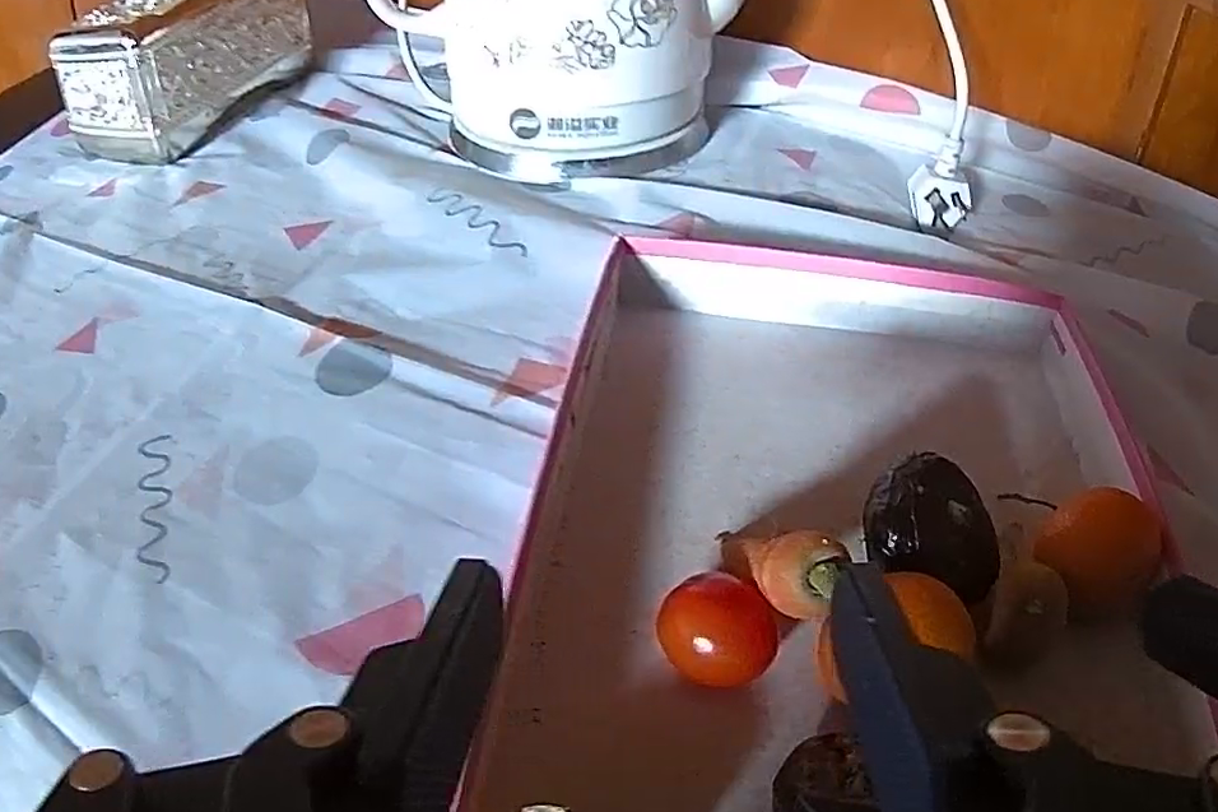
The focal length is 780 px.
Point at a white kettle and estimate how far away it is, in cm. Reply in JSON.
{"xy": [581, 13], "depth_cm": 34.8}
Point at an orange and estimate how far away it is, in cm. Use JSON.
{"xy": [1105, 542], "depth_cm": 19.2}
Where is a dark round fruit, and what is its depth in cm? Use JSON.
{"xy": [928, 519], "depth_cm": 19.9}
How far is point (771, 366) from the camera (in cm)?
29.0
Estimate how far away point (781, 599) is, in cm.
17.7
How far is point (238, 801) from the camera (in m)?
0.060
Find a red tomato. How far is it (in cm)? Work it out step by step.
Pixel: (716, 629)
Opposite edges: (666, 656), (769, 605)
Apparent size = √((769 − 666)² + (656 − 605)²) = 115 px
True size ≈ 2.8 cm
Distance = focal length × true size / apparent size = 780 × 2.8 / 115 = 19.0 cm
